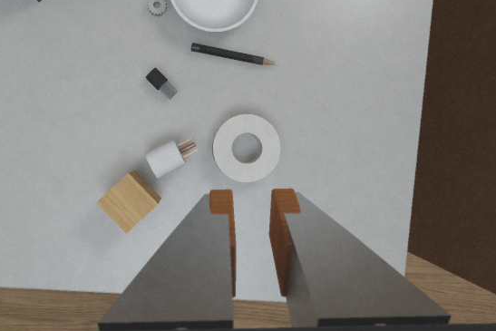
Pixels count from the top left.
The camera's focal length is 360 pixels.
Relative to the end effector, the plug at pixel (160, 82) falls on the left.
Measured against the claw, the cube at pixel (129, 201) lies left.
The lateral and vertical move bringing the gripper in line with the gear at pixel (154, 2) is 7.6cm left and 4.7cm up.
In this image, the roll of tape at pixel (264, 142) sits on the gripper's right.
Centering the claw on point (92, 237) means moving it 14.5cm left and 17.4cm down.
